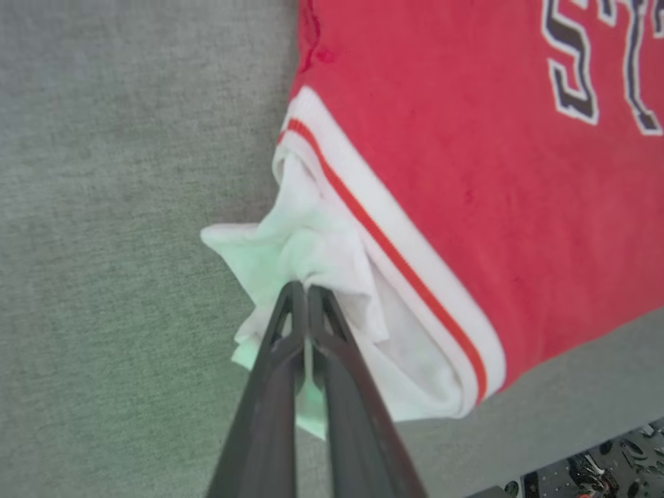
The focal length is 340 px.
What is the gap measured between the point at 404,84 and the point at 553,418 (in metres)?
0.17

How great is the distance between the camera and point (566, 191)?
144 millimetres

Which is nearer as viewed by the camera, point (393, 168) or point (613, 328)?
point (393, 168)

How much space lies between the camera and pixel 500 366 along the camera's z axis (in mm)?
141

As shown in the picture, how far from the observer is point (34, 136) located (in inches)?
3.53

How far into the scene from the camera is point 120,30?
0.09 meters

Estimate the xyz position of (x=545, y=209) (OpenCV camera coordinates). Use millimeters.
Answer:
(85, -16, 142)

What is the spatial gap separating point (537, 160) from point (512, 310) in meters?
0.06

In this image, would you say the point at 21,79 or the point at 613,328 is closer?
the point at 21,79

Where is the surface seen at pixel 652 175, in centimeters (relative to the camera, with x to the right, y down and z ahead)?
(14.6, -3.4, 15.9)

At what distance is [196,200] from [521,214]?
12.2cm

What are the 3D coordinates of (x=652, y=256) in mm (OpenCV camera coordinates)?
(150, 4, 164)

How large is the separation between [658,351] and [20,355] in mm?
286

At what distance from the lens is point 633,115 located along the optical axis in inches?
6.06

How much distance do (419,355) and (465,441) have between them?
0.213 ft

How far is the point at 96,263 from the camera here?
0.319 ft

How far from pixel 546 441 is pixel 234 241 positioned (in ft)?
0.60

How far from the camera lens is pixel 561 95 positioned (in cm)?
14.0

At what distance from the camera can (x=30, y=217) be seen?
9.1 centimetres

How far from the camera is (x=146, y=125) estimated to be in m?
0.10

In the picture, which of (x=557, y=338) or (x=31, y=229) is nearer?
(x=31, y=229)
